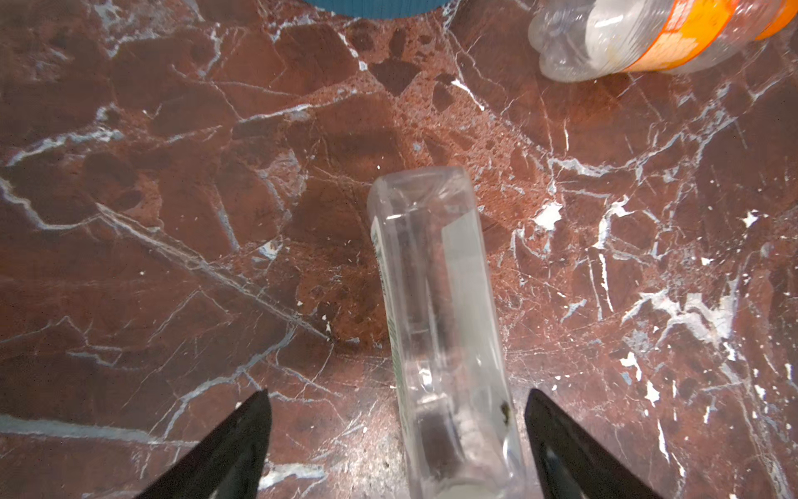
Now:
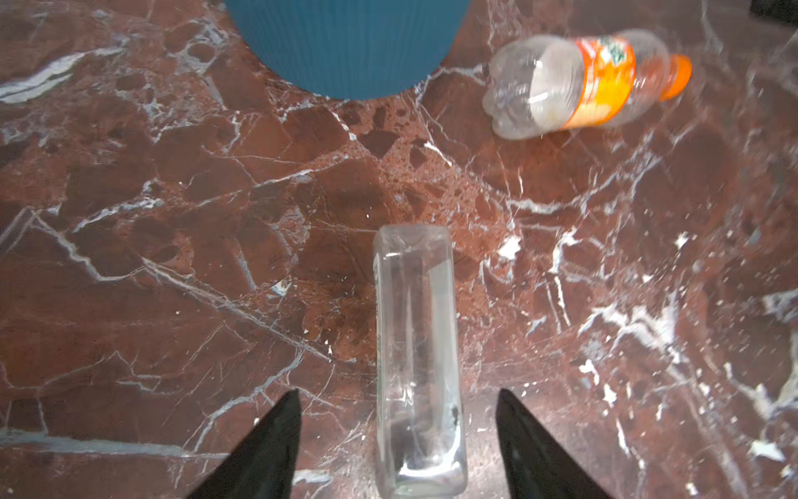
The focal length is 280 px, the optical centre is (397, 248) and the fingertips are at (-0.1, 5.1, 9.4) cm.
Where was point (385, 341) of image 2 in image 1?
[397, 317]
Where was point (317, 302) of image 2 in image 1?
[314, 269]
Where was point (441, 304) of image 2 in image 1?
[467, 270]
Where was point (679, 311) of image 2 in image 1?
[740, 302]
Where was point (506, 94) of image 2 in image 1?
[564, 17]
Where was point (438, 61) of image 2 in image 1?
out of view
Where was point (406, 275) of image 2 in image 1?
[416, 239]
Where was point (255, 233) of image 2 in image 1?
[239, 180]
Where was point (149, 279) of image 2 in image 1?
[106, 230]
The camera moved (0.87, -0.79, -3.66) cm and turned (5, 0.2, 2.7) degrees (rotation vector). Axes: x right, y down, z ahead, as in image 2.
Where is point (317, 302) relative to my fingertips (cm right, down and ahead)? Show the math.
In image 1: (314, 269)
Lens distortion: small
With the camera's turn undone = (314, 269) rotated by (-5, -0.2, -2.7) degrees = (314, 298)
Parallax in y = 298 - 302 = -4 px, too small to triangulate
Depth by eye ≈ 19.5 cm
Right of the camera ≈ -5.6 cm
Down from the camera ≈ 3.5 cm
Offset = (right, down, depth) - fingertips = (-5.6, 3.5, 19.5) - (-0.1, 5.1, 9.4) = (-5.5, -1.6, 10.1) cm
Between the fingers? no
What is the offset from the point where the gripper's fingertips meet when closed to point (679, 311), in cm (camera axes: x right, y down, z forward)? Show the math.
In image 1: (740, 302)
Lens distortion: small
With the camera's turn undone = (740, 302) rotated by (-5, -0.2, -2.7) degrees = (747, 311)
Parallax in x = 747 - 679 = 68 px
Pixels from centre = 747 - 397 = 350 px
Depth = (focal length * move right - pixels from centre * move ahead) / parallax = (280 * 0.87 - 350 * (-3.66)) / 68 = (243.6 - (-1281)) / 68 = 1524.6 / 68 = 22.4 cm
Right of the camera ≈ 22.6 cm
Down from the camera ≈ 4.7 cm
Offset = (right, down, depth) - fingertips = (22.6, 4.7, 22.4) - (-0.1, 5.1, 9.4) = (22.7, -0.4, 13.0) cm
Between the fingers? no
